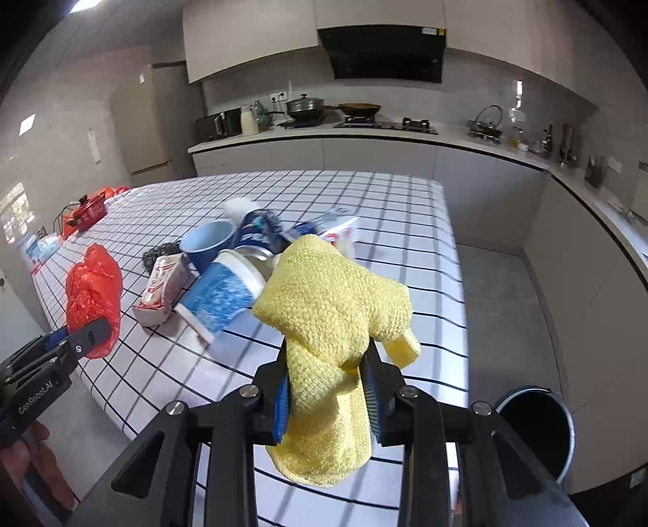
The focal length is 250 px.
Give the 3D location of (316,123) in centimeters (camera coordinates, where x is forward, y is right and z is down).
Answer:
(165.5, -7.6, -120.7)

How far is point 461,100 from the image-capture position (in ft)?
4.481

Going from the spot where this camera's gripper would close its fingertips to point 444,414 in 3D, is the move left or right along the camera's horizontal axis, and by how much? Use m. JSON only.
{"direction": "right", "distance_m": 0.037}

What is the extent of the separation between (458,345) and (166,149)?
2442mm

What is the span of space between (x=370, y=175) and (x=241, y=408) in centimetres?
59.5

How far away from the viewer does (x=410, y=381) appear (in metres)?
0.196

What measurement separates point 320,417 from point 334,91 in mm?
2260

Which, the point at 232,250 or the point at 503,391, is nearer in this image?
the point at 232,250

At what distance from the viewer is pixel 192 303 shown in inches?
8.48

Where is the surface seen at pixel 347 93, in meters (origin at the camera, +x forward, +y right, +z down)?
(1.633, 0.181, -1.548)

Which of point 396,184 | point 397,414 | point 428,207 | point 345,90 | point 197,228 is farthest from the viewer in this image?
point 345,90

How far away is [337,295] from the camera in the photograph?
100 mm

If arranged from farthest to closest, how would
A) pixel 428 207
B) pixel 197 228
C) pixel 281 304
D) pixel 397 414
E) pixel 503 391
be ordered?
pixel 503 391, pixel 428 207, pixel 197 228, pixel 281 304, pixel 397 414

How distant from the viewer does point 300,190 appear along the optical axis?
20.52 inches

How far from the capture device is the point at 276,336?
245 millimetres

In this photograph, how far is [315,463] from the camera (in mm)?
84

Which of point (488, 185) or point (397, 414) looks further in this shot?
point (488, 185)

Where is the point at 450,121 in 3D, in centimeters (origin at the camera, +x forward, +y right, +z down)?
(152.3, 101.2, -127.9)

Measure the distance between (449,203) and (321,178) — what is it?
4.363ft

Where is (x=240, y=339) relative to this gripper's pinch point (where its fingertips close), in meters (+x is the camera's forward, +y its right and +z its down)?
(0.114, -0.090, 0.026)

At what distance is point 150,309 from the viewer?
0.246 meters

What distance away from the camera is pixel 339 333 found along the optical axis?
0.094 m

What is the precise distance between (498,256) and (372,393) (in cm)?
203.2

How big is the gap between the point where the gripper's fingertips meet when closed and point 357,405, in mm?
37

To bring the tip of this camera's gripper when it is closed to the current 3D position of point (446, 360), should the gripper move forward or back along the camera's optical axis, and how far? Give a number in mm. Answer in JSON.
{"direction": "forward", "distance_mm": 79}

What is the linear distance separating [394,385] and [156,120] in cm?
246.2

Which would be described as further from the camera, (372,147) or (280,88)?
(280,88)
